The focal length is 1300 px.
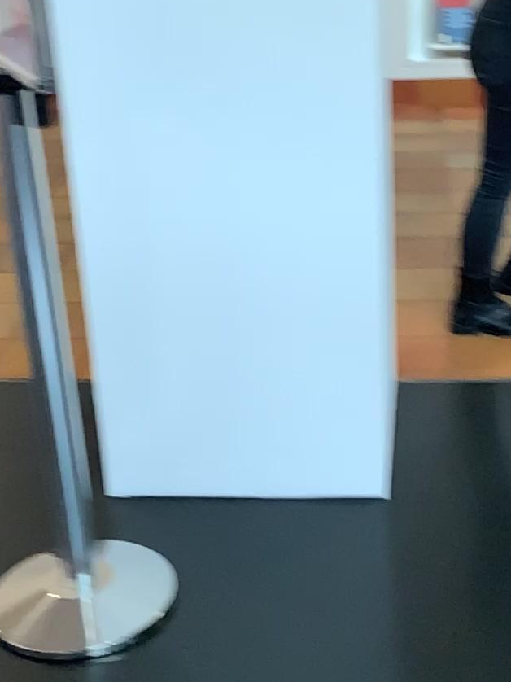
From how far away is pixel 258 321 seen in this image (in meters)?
2.65

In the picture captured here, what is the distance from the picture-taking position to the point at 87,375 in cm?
266

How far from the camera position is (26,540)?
2.74 metres

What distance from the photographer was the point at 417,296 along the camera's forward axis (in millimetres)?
3806

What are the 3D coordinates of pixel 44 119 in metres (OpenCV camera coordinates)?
(-0.35, -0.37, 2.15)

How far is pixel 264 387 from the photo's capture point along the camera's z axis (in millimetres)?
2712

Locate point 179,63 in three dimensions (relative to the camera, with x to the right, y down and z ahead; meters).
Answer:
(-0.15, -0.53, 2.45)

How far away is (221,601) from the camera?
2510 mm

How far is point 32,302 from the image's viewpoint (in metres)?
2.26

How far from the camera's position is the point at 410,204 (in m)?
4.56

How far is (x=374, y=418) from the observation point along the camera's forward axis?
9.03 feet

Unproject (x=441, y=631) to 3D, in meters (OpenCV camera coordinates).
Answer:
(0.34, 0.53, 2.38)
